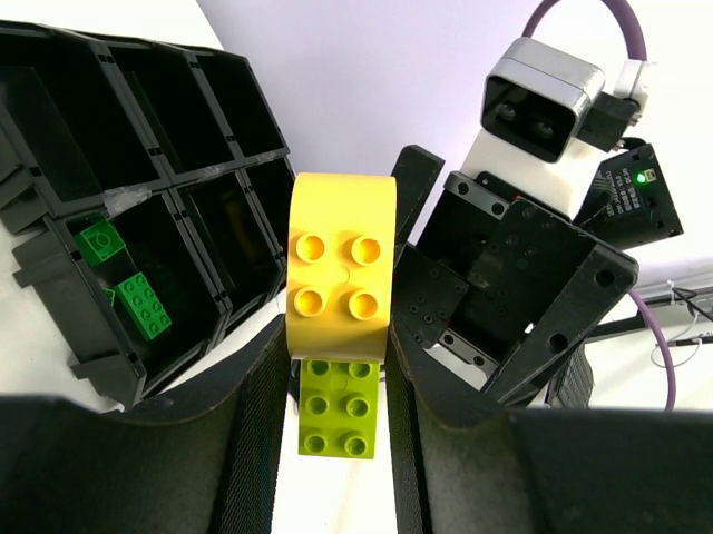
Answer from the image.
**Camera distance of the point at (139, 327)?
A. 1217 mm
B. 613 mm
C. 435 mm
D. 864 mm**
C.

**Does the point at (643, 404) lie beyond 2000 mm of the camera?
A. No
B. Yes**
A.

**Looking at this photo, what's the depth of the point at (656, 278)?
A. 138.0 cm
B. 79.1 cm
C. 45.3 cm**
B.

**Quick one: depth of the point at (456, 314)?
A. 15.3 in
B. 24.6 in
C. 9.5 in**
C.

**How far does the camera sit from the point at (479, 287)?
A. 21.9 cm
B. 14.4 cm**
A.

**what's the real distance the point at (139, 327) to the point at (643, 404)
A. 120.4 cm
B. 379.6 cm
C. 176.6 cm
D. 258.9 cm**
A.

